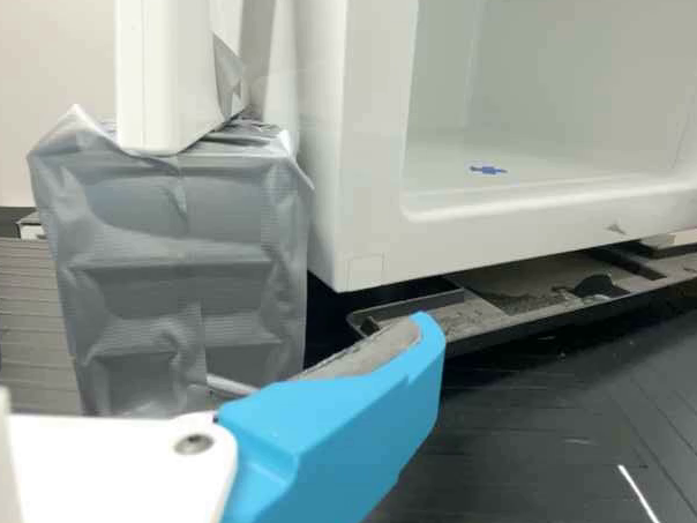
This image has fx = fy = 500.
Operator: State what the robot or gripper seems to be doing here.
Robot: Reaching near an open white box-like unit
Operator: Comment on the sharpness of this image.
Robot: Somewhat soft, low detail
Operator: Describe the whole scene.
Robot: A blue gripper finger with a grey pad on a white mount reaches in from the bottom of the view. Behind it are a block wrapped in silver-grey material and a white box-like unit with an open front and a small blue mark inside. A dark, shallow tray-like piece sits under the white unit, above a dark surface with fine lines.
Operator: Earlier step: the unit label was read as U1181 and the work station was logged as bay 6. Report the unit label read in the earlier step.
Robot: U1181
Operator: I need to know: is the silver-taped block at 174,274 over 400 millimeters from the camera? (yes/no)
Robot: No.
